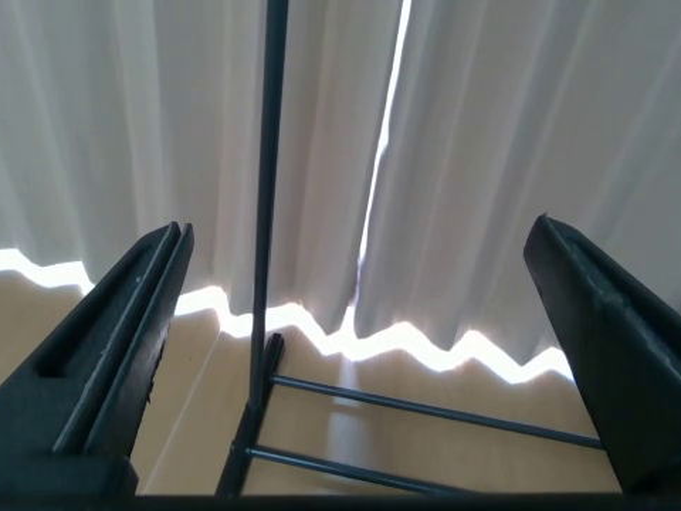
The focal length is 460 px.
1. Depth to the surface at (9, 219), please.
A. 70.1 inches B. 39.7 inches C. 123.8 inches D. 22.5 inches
B
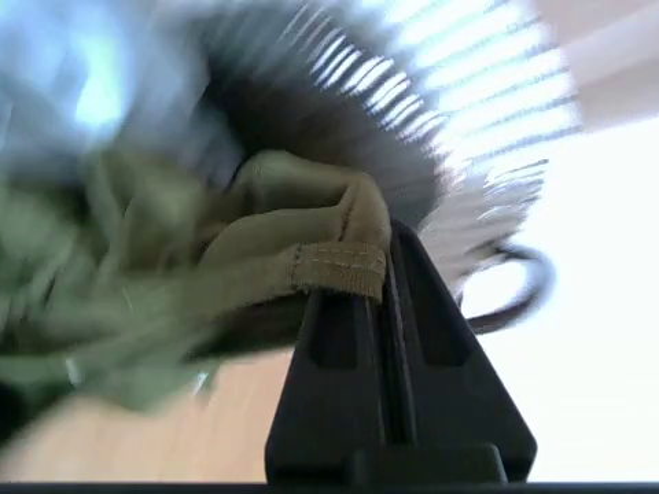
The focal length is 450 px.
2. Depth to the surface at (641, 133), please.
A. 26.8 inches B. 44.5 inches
A
